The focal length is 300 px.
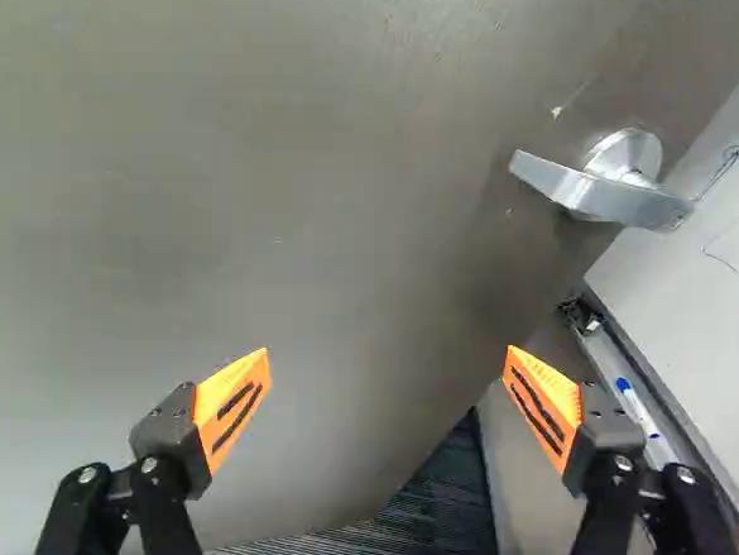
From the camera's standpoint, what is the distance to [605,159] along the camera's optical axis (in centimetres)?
24.3

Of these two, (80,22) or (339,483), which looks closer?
(80,22)

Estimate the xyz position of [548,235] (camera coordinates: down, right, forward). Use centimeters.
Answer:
(-4.2, 17.9, 29.3)

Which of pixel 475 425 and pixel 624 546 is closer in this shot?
pixel 624 546

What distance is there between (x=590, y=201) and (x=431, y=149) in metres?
0.113

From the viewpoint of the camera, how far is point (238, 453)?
430 mm

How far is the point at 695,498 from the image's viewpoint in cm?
8.3

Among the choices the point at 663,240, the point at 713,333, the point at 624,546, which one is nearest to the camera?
the point at 624,546

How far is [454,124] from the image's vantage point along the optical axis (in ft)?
0.695

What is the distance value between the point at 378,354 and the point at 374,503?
0.611m

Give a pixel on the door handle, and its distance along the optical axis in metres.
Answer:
(620, 201), 0.195 metres

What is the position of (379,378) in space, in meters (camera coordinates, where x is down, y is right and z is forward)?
(0.132, 0.013, 0.390)

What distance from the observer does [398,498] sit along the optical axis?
2.890 feet

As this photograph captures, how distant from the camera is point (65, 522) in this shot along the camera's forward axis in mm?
87

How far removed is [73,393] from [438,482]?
99.6cm

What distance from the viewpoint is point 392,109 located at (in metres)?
0.198

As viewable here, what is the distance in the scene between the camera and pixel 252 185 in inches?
8.26

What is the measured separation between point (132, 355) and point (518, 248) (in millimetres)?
379
